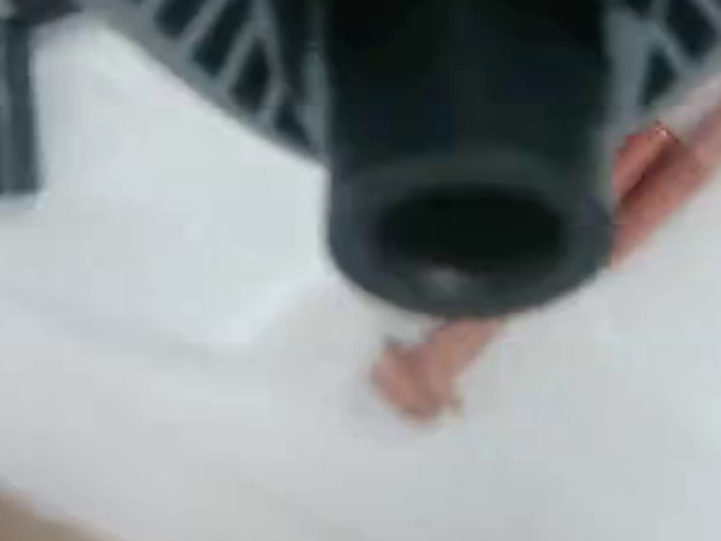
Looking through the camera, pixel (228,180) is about 36 centimeters away.
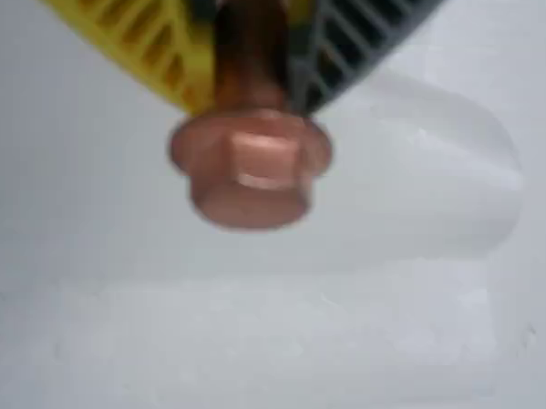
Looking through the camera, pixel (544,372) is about 22 centimeters away.
